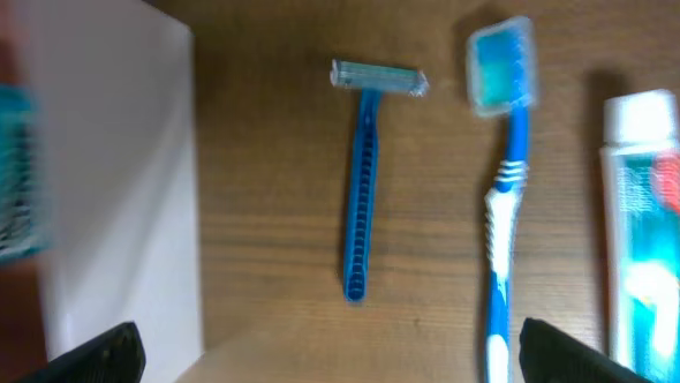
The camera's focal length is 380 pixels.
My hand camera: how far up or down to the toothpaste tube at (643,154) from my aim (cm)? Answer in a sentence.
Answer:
In the gripper frame, the vertical correction needed to align with the toothpaste tube is 3.1 cm up.
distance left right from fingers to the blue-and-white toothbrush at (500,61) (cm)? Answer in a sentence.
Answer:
The lateral move that lines the hand up with the blue-and-white toothbrush at (500,61) is 7.5 cm right.
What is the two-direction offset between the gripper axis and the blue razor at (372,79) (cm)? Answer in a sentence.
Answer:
To line the gripper up with the blue razor at (372,79), it should move 2.2 cm right and 5.4 cm up.
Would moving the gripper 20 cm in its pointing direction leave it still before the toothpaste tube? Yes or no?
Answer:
No
